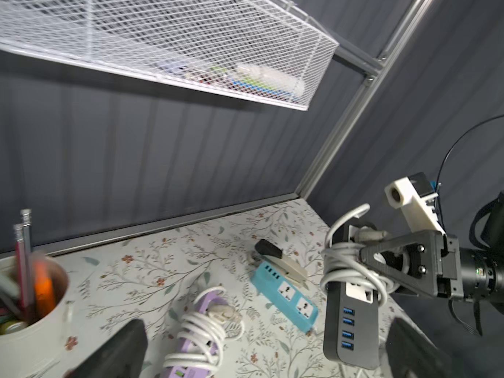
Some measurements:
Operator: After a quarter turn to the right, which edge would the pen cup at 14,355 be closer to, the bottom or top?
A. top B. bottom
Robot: A
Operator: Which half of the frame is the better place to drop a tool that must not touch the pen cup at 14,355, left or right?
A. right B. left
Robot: A
